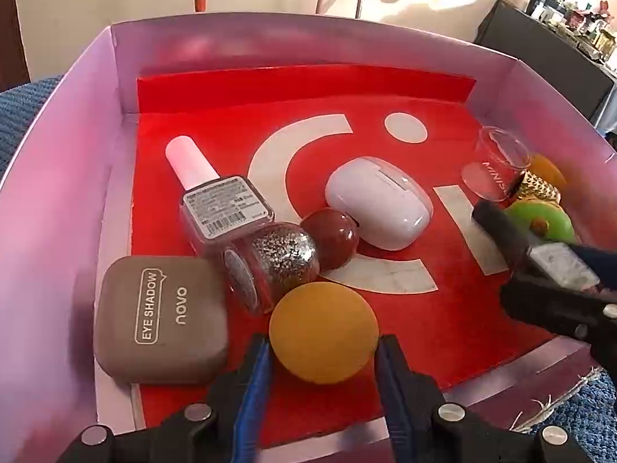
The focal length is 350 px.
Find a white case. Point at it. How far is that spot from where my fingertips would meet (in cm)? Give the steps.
Where the fingertips would meet: pixel (321, 348), depth ≈ 13.1 cm
White case: pixel (378, 211), depth ≈ 15.6 cm
Ahead = object depth - fingertip depth = 15.6 - 13.1 = 2.5 cm
Right of the fingertips ≈ 2.6 cm
Down from the fingertips ≈ -5.5 cm
Distance = √(ahead² + right² + down²) = √(2.5² + 2.6² + (-5.5)²) = 6.6 cm
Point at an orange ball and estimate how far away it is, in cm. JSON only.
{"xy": [324, 334], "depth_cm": 11.6}
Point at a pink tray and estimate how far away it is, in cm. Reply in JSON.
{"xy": [40, 211], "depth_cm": 9.2}
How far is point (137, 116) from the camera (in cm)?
19.5
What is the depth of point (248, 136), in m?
0.202
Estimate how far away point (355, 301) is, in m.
0.124
